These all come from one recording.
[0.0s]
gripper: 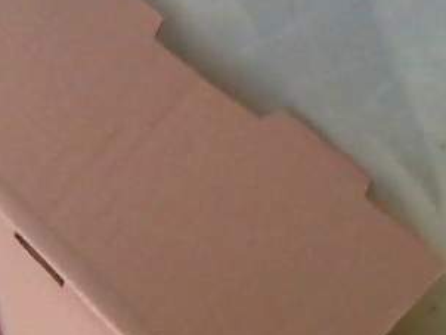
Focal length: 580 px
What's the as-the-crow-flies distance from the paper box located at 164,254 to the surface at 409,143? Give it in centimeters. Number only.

4.1

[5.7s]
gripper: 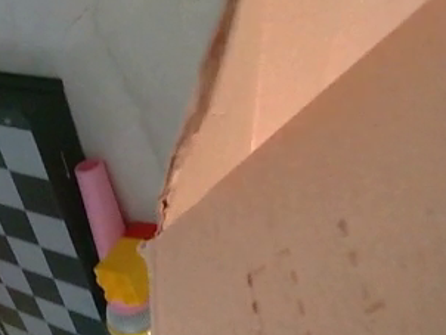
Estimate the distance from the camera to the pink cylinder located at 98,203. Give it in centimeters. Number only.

42.8

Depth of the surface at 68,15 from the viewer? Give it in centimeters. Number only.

36.3

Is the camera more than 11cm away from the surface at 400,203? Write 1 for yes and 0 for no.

0

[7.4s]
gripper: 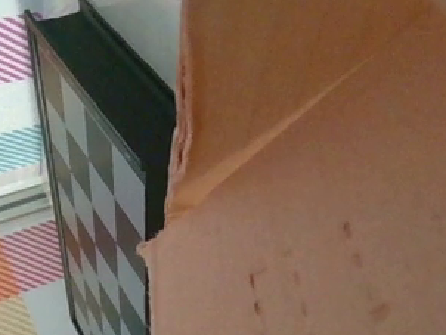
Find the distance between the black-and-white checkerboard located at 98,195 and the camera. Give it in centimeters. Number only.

36.8

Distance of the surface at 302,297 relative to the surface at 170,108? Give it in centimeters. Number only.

25.9

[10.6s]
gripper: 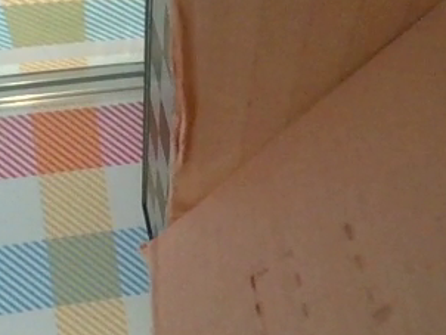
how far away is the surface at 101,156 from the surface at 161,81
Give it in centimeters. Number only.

37.3

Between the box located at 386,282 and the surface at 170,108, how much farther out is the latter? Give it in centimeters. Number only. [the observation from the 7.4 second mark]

25.9

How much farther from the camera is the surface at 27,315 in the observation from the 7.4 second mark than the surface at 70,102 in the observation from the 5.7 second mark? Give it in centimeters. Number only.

31.3

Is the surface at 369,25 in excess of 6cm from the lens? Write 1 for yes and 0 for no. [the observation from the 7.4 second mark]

1

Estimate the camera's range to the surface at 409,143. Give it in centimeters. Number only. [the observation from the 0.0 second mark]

8.4

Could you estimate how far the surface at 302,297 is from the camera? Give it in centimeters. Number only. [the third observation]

6.5

